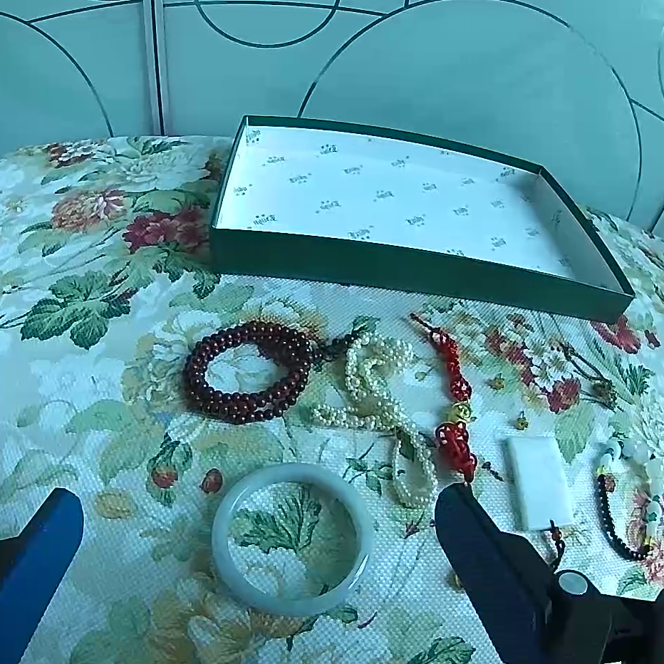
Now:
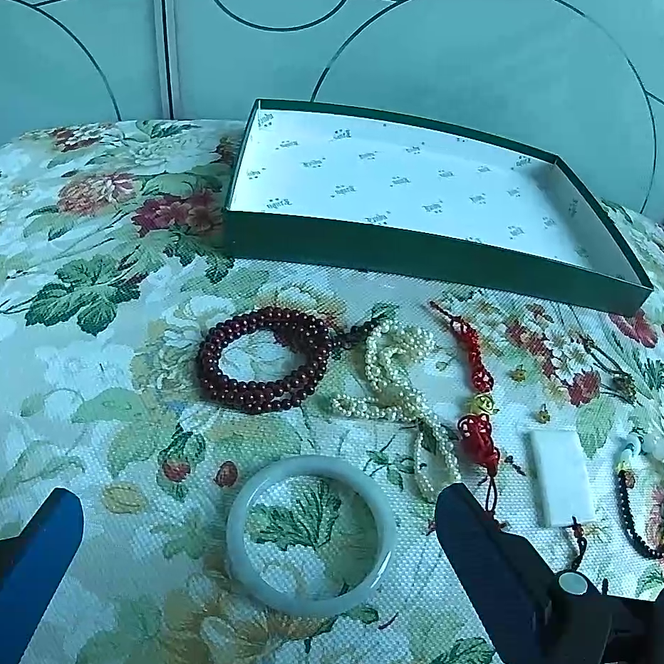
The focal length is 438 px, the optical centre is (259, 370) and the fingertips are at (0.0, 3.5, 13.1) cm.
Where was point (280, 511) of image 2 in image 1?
[263, 516]
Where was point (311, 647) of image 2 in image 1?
[293, 646]
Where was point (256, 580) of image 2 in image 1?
[240, 581]
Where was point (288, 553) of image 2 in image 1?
[271, 555]
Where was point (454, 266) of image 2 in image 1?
[434, 279]
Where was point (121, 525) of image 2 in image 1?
[112, 530]
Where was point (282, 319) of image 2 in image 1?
[265, 333]
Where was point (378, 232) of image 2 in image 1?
[360, 247]
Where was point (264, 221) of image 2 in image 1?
[250, 238]
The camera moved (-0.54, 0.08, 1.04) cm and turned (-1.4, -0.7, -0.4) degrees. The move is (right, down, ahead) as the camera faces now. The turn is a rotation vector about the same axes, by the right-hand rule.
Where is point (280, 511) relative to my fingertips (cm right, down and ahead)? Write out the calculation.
Same point in image 1: (263, 516)
Lens distortion: small
With the camera's turn undone = (263, 516) rotated by (1.4, 0.7, 0.4) degrees = (267, 504)
Disparity in x = 267 - 280 = -13 px
Pixels from centre = 267 - 259 = 8 px
Depth = (focal length * move right - pixels from centre * move ahead) / disparity = (438 * (-0.54) - 8 * 1.04) / (-13) = (-236.52 - 8.32) / (-13) = -244.84 / (-13) = 18.8 cm
Right of the camera ~ 0.9 cm
Down from the camera ~ 6.3 cm
Offset = (right, down, depth) - fingertips = (0.9, 6.3, 18.8) - (0.0, 3.5, 13.1) = (0.9, 2.8, 5.7) cm
If I closed now, would that point be between the fingertips? no
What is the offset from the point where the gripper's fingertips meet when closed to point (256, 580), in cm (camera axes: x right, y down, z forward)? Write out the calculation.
Same point in image 1: (240, 581)
Lens distortion: too large to triangulate
Depth by eye ~ 16.0 cm
Right of the camera ~ -0.1 cm
Down from the camera ~ 8.3 cm
Offset = (right, down, depth) - fingertips = (-0.1, 8.3, 16.0) - (0.0, 3.5, 13.1) = (-0.1, 4.8, 2.9) cm
If I closed now, would that point be between the fingertips? no
